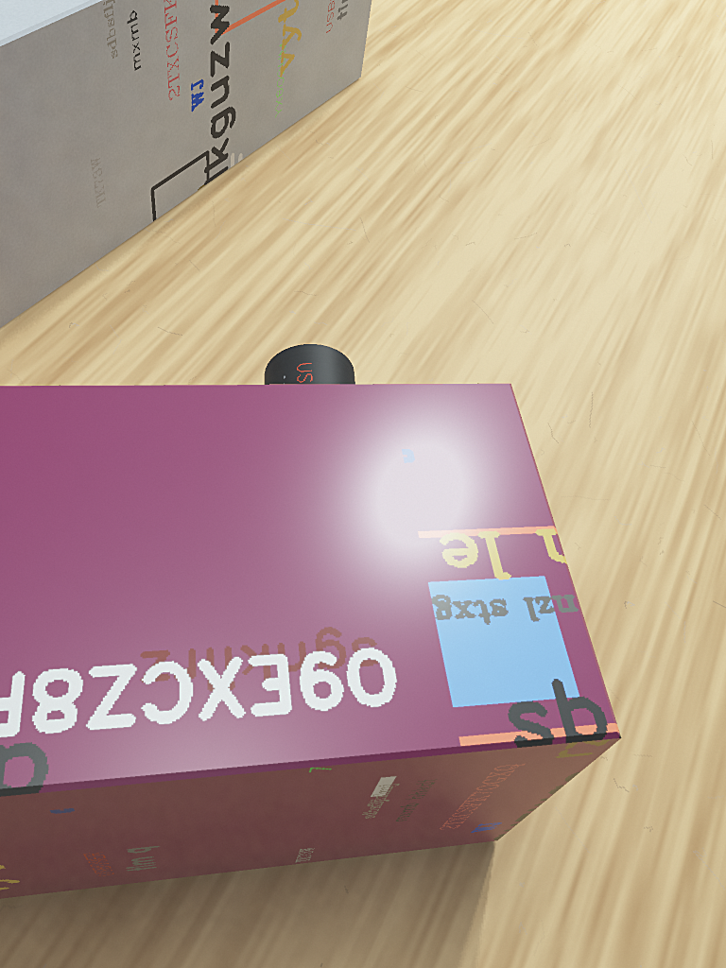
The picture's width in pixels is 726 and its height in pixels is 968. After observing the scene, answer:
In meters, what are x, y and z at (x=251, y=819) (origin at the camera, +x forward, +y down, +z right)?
(0.137, 0.056, -0.018)

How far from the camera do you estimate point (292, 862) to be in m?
0.172

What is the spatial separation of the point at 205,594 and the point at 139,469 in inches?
1.05

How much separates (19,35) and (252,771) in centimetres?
18.6

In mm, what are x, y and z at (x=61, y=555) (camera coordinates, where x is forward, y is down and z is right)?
(130, 11, -47)

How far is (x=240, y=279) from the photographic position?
27.7 centimetres

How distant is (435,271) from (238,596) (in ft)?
0.634

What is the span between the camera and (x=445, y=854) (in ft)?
0.591

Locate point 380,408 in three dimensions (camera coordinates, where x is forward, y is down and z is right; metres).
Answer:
(0.157, -0.014, 0.003)

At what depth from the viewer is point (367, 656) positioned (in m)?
0.127

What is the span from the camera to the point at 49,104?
22.0 centimetres

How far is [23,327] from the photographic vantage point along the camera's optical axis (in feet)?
0.822

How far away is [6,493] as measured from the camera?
0.135 meters

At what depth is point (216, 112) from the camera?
28.5 centimetres

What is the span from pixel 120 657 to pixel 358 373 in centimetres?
15.4

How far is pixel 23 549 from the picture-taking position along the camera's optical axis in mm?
129

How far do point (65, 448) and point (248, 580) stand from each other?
0.132 ft

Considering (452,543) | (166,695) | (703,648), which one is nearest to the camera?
(166,695)

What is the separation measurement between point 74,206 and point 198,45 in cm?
6.5

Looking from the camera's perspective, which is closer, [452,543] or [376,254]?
[452,543]

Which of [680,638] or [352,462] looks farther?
[680,638]

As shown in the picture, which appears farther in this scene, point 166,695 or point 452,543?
point 452,543

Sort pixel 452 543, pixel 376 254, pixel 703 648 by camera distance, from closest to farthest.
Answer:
pixel 452 543 → pixel 703 648 → pixel 376 254
